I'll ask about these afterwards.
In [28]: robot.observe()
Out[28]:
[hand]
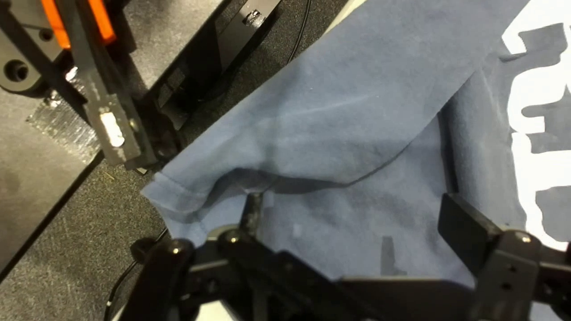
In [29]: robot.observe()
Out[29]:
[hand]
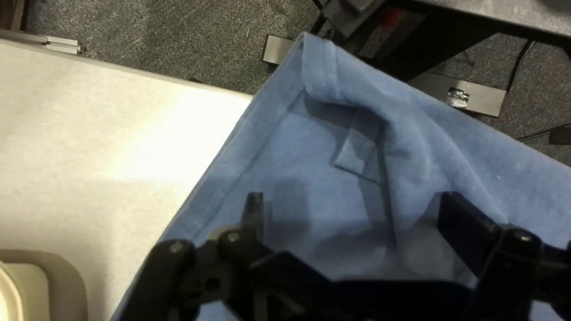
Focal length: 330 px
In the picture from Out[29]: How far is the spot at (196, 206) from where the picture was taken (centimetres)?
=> 18.0 centimeters
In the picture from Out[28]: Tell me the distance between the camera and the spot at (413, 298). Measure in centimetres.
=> 8.9 centimeters
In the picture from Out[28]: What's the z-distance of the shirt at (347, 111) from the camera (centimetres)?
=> 19.6 centimeters
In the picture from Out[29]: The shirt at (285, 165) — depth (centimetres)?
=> 17.8 centimeters
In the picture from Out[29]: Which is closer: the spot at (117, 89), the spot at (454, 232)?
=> The spot at (454, 232)
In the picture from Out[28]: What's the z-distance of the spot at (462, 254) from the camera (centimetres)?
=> 14.0 centimeters
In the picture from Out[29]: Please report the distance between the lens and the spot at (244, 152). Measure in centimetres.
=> 17.7 centimeters
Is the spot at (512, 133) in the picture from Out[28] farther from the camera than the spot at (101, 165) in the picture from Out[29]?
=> Yep
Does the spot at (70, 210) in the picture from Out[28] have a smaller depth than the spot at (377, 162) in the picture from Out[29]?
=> Nope
